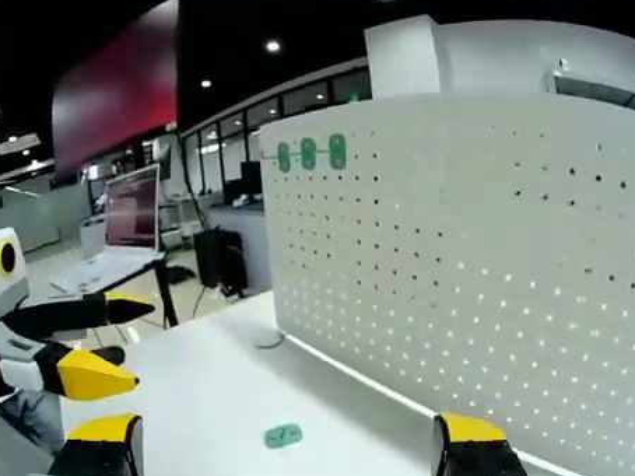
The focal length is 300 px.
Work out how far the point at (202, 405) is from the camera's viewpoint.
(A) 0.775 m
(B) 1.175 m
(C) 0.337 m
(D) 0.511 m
(C) 0.337 m

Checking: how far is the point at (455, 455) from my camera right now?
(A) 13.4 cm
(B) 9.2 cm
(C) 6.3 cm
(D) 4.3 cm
(C) 6.3 cm

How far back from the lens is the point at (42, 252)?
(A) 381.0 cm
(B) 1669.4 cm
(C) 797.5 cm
(A) 381.0 cm

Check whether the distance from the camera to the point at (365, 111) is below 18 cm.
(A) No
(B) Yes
(A) No

